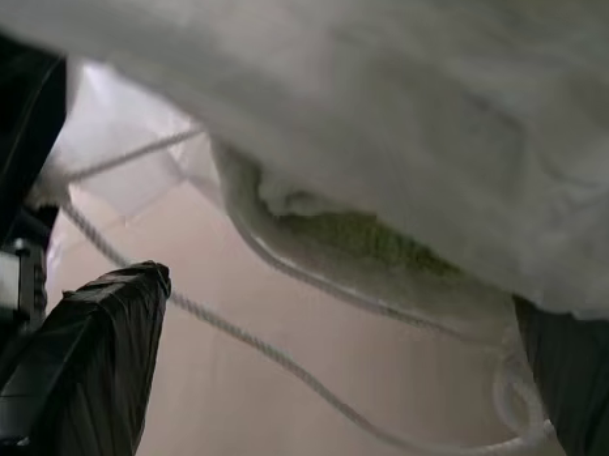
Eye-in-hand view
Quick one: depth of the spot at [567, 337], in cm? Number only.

7.5

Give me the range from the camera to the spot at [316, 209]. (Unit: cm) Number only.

10.2

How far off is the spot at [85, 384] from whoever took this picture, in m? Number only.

0.062

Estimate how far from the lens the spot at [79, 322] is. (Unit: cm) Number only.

6.8

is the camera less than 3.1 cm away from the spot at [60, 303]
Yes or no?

No

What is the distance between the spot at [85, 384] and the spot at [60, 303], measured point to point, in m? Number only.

0.016

